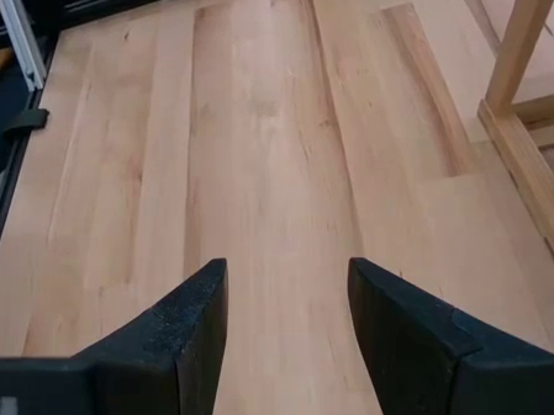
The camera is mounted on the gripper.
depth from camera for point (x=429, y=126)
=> approx. 323 mm
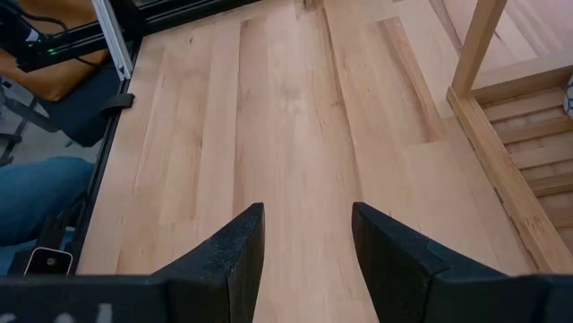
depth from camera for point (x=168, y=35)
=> approx. 543 mm
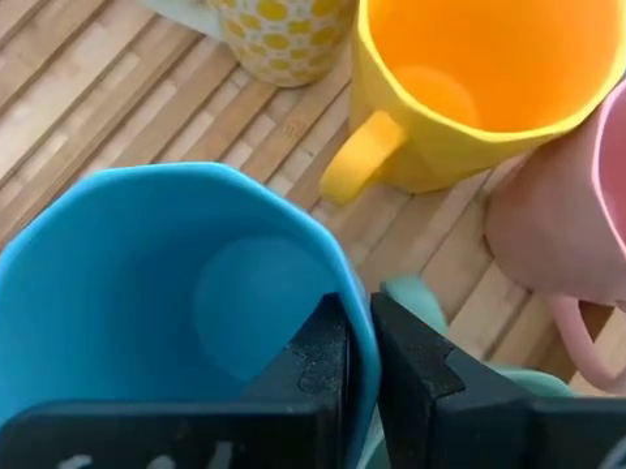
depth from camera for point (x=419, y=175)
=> approx. 183 mm
